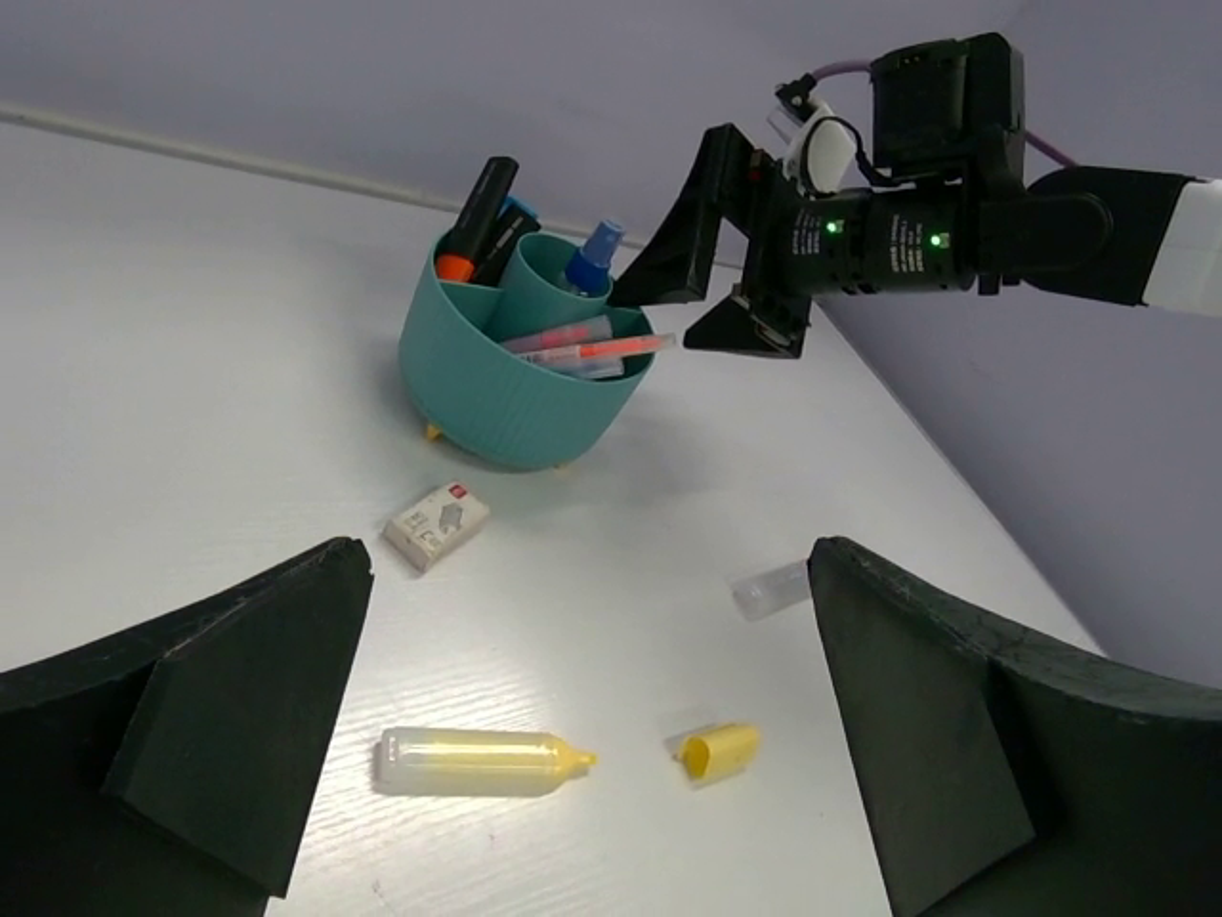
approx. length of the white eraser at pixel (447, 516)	5 centimetres
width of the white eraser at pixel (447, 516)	3 centimetres
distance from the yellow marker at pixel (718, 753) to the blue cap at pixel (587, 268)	27 centimetres
